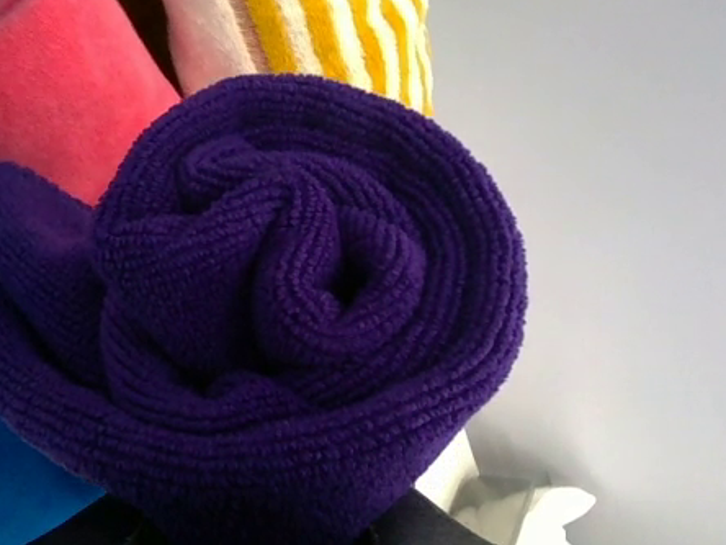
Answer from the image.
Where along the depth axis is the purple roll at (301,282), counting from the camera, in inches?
3.2 in
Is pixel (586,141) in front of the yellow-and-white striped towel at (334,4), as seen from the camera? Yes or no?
No
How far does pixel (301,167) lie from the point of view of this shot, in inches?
3.4 in
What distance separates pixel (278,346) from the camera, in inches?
3.1 in
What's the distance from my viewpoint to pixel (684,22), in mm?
343 mm
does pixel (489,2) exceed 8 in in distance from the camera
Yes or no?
Yes
